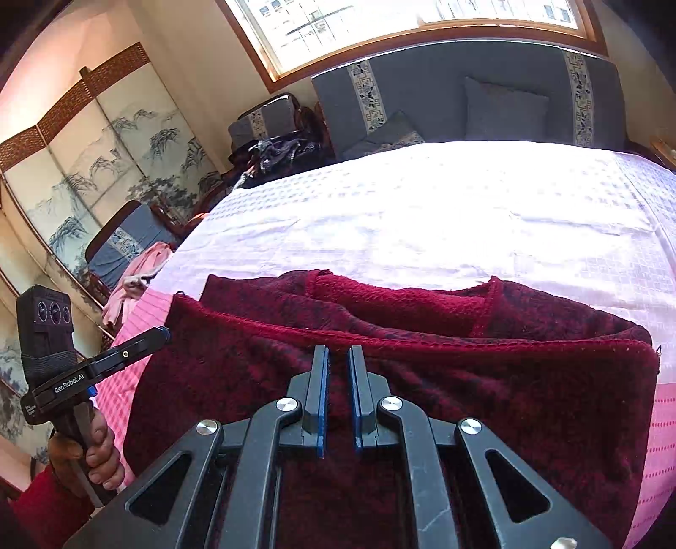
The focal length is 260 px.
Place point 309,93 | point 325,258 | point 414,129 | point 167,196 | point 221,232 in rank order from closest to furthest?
point 325,258 → point 221,232 → point 414,129 → point 309,93 → point 167,196

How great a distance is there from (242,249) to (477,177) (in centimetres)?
39.8

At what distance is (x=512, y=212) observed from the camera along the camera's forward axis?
0.249 meters

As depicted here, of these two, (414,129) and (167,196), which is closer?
(414,129)

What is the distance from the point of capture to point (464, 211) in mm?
280

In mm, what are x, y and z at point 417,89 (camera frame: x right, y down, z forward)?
(363, -891, 888)

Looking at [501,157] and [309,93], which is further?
[309,93]

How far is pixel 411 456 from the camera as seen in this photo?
2.10 inches

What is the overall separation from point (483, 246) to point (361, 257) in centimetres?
13.6

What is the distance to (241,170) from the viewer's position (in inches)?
55.66

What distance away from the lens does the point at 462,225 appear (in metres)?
0.268

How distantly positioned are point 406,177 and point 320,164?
30.86 inches

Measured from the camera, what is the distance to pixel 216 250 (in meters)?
0.479

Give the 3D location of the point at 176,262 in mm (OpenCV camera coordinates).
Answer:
(-395, -61, 555)

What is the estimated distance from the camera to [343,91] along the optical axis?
1.044 meters

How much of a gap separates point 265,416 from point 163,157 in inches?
82.82

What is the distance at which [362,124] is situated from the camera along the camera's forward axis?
1.137m

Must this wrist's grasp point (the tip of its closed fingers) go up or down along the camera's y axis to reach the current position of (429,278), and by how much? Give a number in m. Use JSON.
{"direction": "up", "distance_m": 0.045}

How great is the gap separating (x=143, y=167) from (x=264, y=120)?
37.99 inches

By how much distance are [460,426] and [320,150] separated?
116.5cm

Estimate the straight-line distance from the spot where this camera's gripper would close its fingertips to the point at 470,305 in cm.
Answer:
11.1

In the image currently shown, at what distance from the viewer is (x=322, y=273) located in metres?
0.268

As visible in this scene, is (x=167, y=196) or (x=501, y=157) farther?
(x=167, y=196)

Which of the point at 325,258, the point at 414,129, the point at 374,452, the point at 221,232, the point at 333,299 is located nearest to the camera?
the point at 374,452

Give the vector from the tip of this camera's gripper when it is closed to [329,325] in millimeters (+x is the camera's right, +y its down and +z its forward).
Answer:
(-7, -6, 74)

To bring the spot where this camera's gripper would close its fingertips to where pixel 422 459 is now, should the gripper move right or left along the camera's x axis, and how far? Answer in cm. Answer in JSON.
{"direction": "right", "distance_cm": 2.0}

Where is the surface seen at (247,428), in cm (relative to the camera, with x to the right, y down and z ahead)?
(-2.6, 4.1, 6.5)
